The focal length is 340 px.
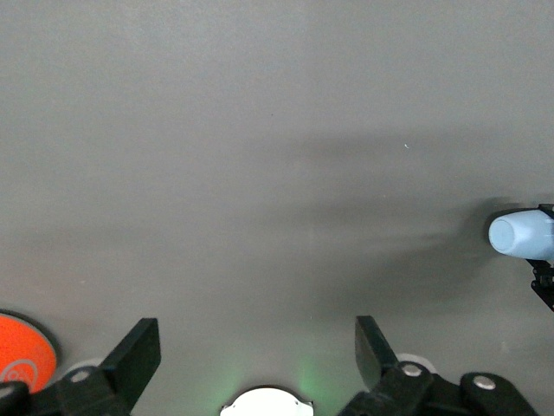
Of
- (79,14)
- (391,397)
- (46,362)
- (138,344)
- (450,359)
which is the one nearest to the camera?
(391,397)

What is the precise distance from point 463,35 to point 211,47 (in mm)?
314

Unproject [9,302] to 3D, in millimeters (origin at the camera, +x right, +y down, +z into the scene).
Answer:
(-461, 155, 566)

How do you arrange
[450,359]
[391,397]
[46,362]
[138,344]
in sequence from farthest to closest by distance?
[450,359], [46,362], [138,344], [391,397]

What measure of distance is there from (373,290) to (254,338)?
0.755 ft

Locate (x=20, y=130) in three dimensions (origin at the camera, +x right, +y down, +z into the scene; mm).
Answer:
(-353, -111, 453)

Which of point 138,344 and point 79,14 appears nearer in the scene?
point 138,344

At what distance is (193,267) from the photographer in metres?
0.544

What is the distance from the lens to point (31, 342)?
1.820 feet

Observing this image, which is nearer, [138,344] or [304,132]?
[138,344]

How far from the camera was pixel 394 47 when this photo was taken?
418mm

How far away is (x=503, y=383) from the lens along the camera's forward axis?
9.7 centimetres

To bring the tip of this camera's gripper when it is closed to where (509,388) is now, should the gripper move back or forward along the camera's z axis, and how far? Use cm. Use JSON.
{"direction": "back", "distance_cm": 6.8}

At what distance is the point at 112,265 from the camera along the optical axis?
540mm

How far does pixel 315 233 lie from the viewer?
522mm

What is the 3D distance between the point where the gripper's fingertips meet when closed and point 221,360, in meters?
0.519

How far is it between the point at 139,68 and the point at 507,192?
1.798 feet

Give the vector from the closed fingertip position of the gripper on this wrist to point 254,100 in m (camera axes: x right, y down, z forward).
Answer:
(-0.022, -0.209, 0.277)

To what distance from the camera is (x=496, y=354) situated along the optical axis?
0.629 meters

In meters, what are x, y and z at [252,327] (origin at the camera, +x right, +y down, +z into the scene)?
(-0.049, 0.205, 0.596)

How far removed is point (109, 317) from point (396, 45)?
616 mm

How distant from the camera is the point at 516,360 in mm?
637

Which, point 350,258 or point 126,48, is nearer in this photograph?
point 126,48

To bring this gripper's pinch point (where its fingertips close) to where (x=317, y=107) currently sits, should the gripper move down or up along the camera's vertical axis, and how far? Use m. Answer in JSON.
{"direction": "up", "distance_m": 0.201}

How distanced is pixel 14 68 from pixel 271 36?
1.076 ft

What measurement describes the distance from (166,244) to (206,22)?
12.59 inches

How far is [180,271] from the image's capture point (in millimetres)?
547
